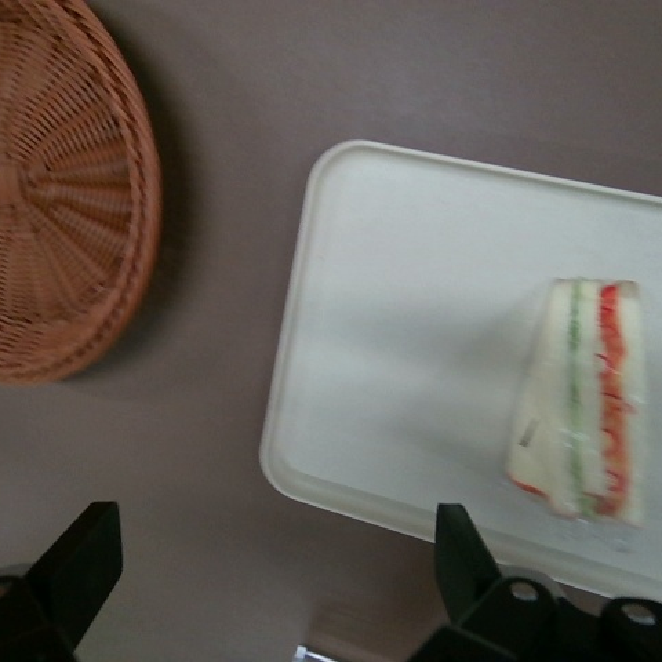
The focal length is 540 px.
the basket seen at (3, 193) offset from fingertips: 9.0 inches left, 4.7 inches up, 10.5 inches forward
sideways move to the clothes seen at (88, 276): Clothes not found
